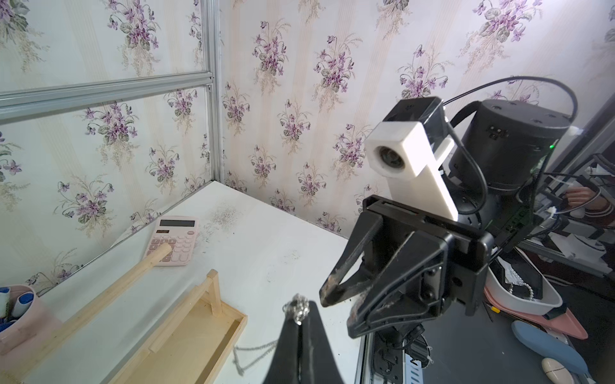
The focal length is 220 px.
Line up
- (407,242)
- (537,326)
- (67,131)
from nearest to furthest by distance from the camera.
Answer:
(407,242), (67,131), (537,326)

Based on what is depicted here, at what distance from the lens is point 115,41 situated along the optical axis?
19.31 inches

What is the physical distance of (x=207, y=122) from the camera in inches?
32.45

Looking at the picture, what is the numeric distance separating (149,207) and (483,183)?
0.851 metres

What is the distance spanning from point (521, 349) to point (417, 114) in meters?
0.824

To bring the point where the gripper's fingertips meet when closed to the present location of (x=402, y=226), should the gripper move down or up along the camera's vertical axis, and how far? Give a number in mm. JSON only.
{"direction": "up", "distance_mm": 21}

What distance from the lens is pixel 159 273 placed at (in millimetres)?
571

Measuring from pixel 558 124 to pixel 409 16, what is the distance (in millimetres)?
508

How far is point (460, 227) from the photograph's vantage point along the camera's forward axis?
16.2 cm

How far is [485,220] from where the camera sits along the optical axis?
191 mm

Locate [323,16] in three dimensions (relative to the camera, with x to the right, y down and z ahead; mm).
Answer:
(55, -440, 583)

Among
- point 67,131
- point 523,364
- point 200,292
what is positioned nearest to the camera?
point 200,292

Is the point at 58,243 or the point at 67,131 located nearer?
the point at 67,131

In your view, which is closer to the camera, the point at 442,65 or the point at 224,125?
the point at 442,65

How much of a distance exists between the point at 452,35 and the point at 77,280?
3.437 feet

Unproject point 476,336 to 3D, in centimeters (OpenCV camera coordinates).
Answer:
(47.9, 38.1, 59.7)

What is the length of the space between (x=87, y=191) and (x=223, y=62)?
1.735 ft

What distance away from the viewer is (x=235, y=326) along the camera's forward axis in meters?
0.504

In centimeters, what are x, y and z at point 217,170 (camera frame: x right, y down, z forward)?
(-37.5, -7.8, 94.4)

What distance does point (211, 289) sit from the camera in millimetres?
449

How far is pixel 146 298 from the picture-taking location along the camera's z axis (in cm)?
51.7

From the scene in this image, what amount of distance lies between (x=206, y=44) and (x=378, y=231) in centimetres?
79.2

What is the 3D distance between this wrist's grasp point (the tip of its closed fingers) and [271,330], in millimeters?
502

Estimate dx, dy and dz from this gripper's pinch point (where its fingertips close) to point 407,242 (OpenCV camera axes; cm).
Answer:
(7.8, -1.3, 6.6)

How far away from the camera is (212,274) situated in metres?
0.433

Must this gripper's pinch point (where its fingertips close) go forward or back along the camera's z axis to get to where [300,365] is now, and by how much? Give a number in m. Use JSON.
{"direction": "back", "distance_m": 0.029}

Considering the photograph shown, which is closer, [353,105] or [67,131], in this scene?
[67,131]
